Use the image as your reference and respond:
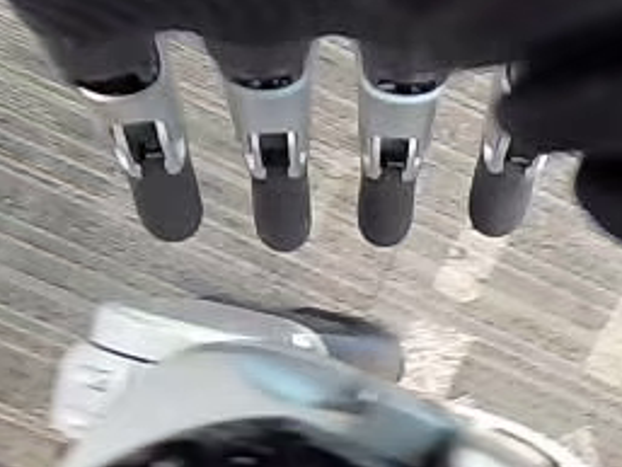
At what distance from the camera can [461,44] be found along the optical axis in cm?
7.4

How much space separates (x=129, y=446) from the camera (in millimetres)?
166

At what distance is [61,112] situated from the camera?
812 millimetres

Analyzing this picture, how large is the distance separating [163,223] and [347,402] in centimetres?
6.2

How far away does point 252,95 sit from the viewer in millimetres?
158

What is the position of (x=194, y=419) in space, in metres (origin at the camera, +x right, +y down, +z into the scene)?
(-0.027, 0.044, 0.177)

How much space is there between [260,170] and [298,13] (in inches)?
3.95

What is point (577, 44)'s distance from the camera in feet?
0.210

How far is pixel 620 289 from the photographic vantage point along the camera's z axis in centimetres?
72.8

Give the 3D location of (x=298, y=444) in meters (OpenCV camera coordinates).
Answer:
(-0.002, 0.046, 0.161)

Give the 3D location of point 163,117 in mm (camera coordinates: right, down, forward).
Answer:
(-29, -24, 156)

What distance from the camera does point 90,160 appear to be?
80.9cm

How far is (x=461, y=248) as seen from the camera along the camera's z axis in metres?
0.753

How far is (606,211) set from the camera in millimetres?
72
